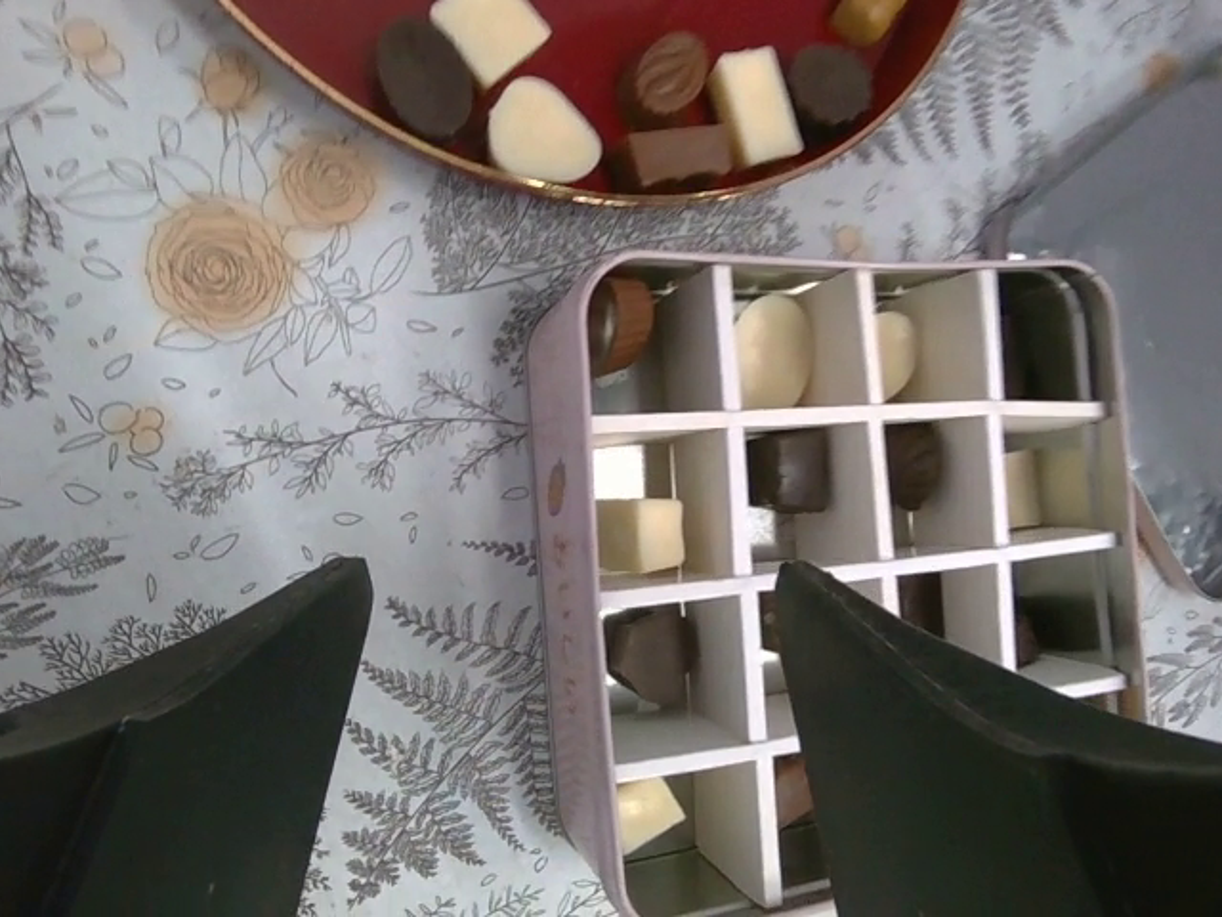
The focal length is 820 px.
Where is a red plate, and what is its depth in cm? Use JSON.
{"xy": [594, 56], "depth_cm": 26.7}
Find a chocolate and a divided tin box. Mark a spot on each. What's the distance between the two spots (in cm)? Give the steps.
Chocolate: pixel (426, 81), depth ≈ 23.5 cm
Divided tin box: pixel (644, 428), depth ≈ 21.7 cm
Offset in the image plane ≈ 11.8 cm
Depth offset = 23.5 − 21.7 = 1.8 cm
Total distance = √(offset in the image plane² + depth offset²) = √(11.8² + 1.8²) = 11.9 cm
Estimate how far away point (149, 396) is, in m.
0.228
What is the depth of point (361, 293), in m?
0.246
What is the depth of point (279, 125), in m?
0.241
